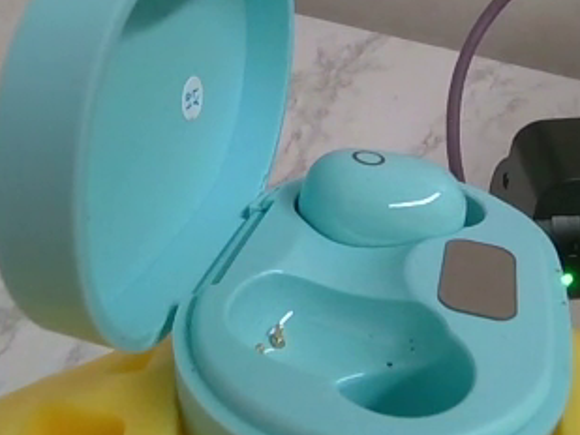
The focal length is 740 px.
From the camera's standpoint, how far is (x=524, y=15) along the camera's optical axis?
74.8cm

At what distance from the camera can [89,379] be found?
0.079 m

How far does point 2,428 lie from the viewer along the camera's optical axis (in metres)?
0.070

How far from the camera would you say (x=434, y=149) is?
24.61 inches

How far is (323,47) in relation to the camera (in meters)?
0.758

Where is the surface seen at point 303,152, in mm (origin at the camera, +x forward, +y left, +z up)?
(634, -12, 56)

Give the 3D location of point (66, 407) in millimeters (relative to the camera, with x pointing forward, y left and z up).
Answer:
(74, 21, -18)

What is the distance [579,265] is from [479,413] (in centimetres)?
21.9

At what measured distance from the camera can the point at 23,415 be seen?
0.072 meters

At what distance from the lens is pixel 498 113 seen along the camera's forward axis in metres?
0.655

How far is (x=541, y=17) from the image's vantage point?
74.0cm

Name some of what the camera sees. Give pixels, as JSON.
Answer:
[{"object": "open teal plastic charging case", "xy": [353, 424]}]
